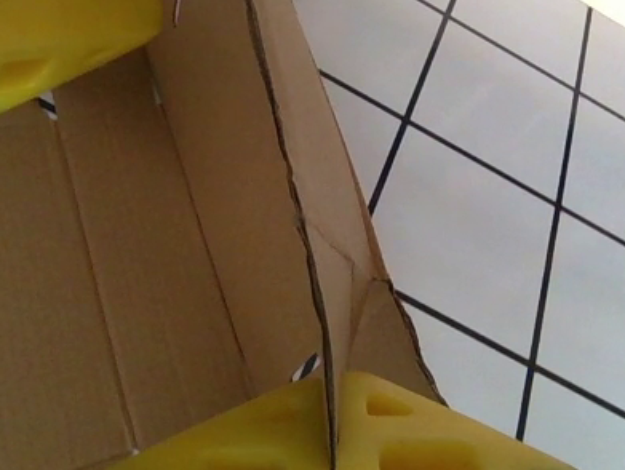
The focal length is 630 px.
**Question:** Give me the range from the camera to point 189,411.
**Answer:** 24.2 centimeters

**Question:** From the camera, how far is point 550,286?
**Answer:** 32.8 centimeters

**Question:** In terms of distance to the camera, which is greater: point 214,302 or point 606,426?
**Answer:** point 606,426

**Question:** What's the depth to point 571,127?
**Answer:** 38.9 centimeters

**Question:** Next: point 39,35 or point 501,203, which is closer to the camera?
**Answer:** point 39,35

**Question:** Can you measure point 214,302 to point 571,127?
**Answer:** 25.7 centimeters

